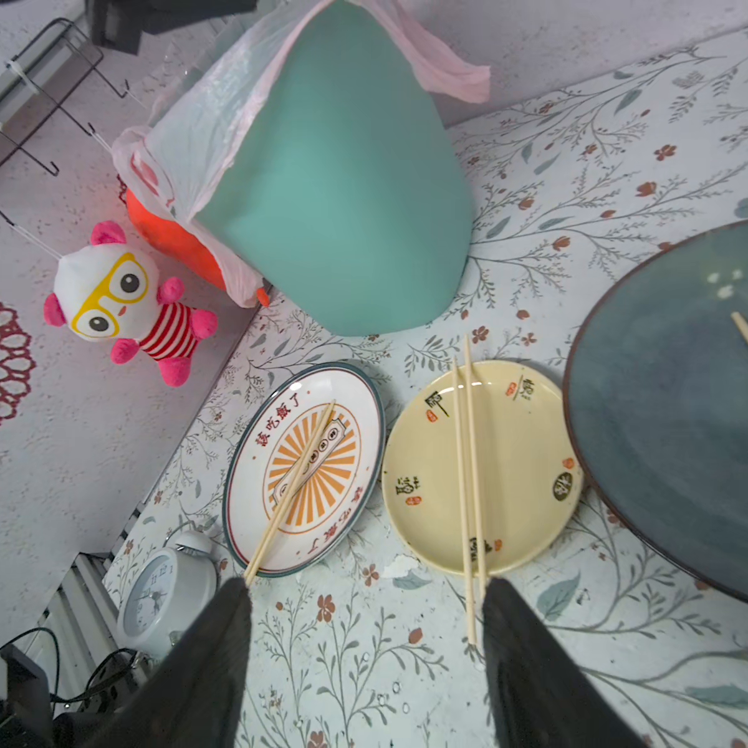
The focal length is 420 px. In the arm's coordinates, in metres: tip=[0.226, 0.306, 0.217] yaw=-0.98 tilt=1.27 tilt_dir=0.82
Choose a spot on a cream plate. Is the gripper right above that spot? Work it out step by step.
Cream plate: pixel (516, 465)
Where the gripper would land: (600, 696)
Error right in the picture ≈ -0.011 m
Error up in the picture ≈ 0.125 m
Picture right, in the arm's axes = (cos(yaw), sin(yaw)) = (cos(-0.98), sin(-0.98)) = (0.557, -0.830)
Picture up, in the arm's axes = (-sin(yaw), cos(yaw)) = (0.830, 0.557)
Move = error right * picture right + error up * picture up = -0.011 * (0.557, -0.830) + 0.125 * (0.830, 0.557) = (0.098, 0.079) m
Target = tip + move = (0.226, 0.306) + (0.098, 0.079) = (0.324, 0.385) m
Distance to move = sqrt(0.098^2 + 0.079^2) = 0.126 m
Lined up (within 0.02 m)? 0.126 >= 0.02, so no
